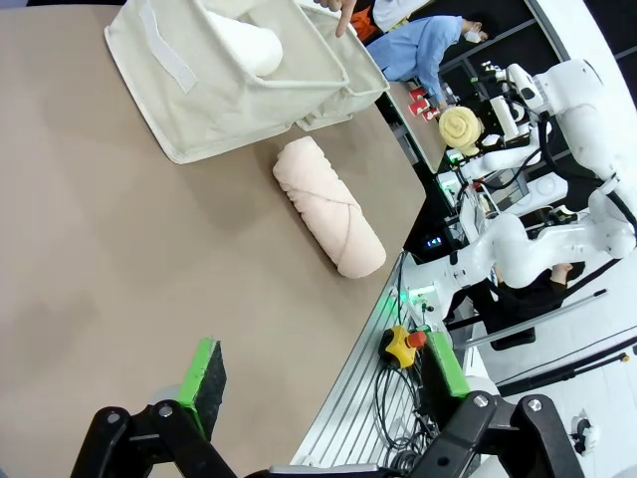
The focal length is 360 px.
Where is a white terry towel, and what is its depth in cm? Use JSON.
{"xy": [330, 211], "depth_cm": 48.8}
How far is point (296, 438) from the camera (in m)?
0.354
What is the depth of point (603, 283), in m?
2.360
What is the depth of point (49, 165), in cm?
24.8
